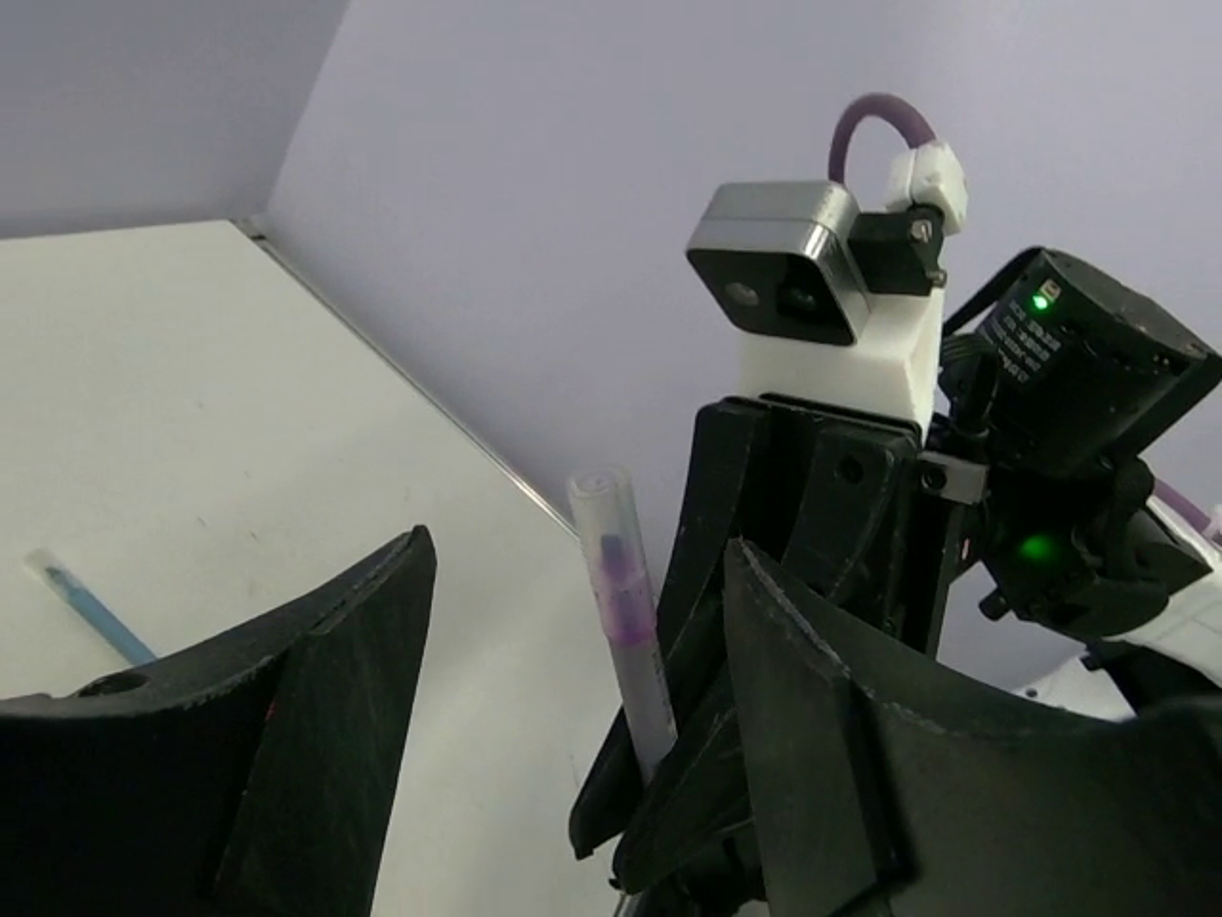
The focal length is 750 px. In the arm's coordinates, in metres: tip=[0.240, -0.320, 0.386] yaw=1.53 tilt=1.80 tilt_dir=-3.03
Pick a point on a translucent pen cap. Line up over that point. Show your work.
Translucent pen cap: pixel (600, 501)
Where the gripper would land: (578, 552)
Offset right in the image ≈ -0.003 m
Offset up in the image ≈ 0.002 m
Image right, in the arm's axes = (cos(yaw), sin(yaw)) = (cos(1.53), sin(1.53)) = (0.041, 0.999)
Image up, in the arm's axes = (-sin(yaw), cos(yaw)) = (-0.999, 0.041)
Move = offset right × image right + offset up × image up = -0.003 × (0.041, 0.999) + 0.002 × (-0.999, 0.041) = (-0.002, -0.003) m
Goal = tip + move = (0.240, -0.320) + (-0.002, -0.003) = (0.238, -0.323) m
Length of the move = √((-0.002)² + (-0.003)²) = 0.004 m
Lined up to begin with (within 0.02 m)? 0.004 < 0.02, so yes
